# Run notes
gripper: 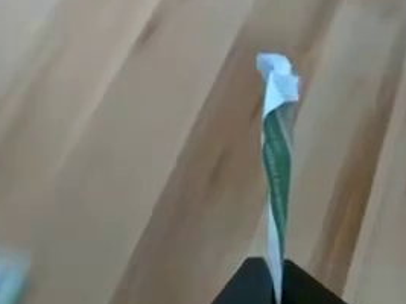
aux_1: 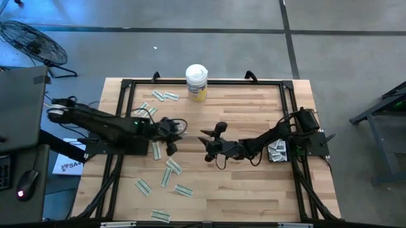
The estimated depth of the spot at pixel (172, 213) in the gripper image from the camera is 223 mm.
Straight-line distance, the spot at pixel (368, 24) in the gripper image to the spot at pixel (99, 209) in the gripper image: 191 mm.
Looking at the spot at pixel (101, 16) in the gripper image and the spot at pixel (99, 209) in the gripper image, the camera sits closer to the spot at pixel (99, 209) in the gripper image.
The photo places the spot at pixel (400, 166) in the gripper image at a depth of 251 mm.
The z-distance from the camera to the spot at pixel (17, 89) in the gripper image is 245 mm.
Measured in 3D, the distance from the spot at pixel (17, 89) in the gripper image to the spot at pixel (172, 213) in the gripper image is 97 mm.
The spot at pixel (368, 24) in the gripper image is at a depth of 295 mm.
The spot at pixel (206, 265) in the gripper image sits 214 mm from the camera.
